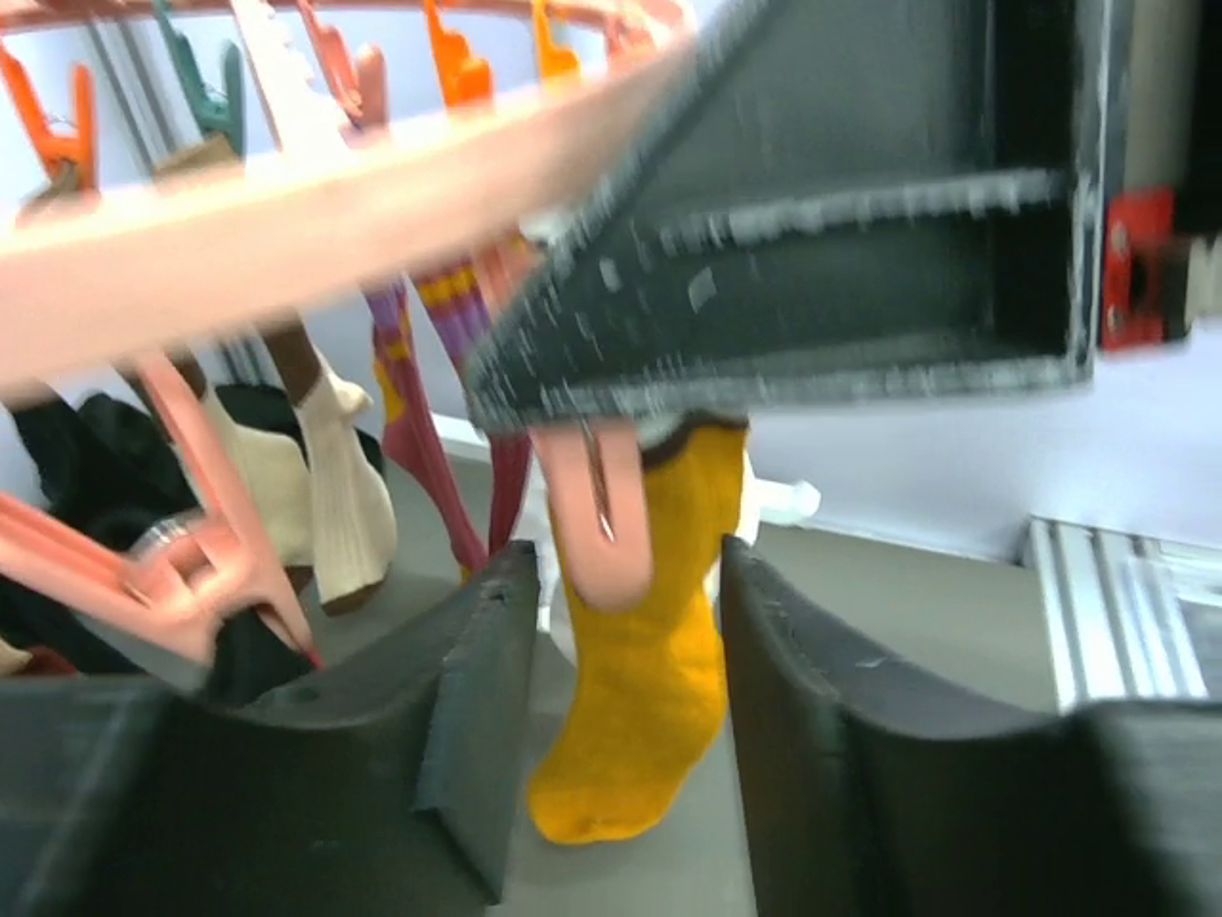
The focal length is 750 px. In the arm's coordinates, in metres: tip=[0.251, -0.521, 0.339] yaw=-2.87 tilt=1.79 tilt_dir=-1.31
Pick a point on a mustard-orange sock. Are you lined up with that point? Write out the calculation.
Mustard-orange sock: at (640, 688)
Spot straight below the gripper: below the image
Offset right in the image ≈ -0.002 m
Offset up in the image ≈ 0.091 m
Image right, in the arm's axes = (cos(yaw), sin(yaw)) = (cos(-2.87), sin(-2.87)) = (-0.963, -0.268)
Image up, in the arm's axes = (-sin(yaw), cos(yaw)) = (0.268, -0.963)
Move = offset right × image right + offset up × image up = -0.002 × (-0.963, -0.268) + 0.091 × (0.268, -0.963) = (0.026, -0.087) m
Goal = tip + move = (0.251, -0.521) + (0.026, -0.087) = (0.277, -0.608) m
Distance to move = √(0.026² + (-0.087)²) = 0.091 m
Lined up (within 0.02 m)? 0.091 ≥ 0.02, so no
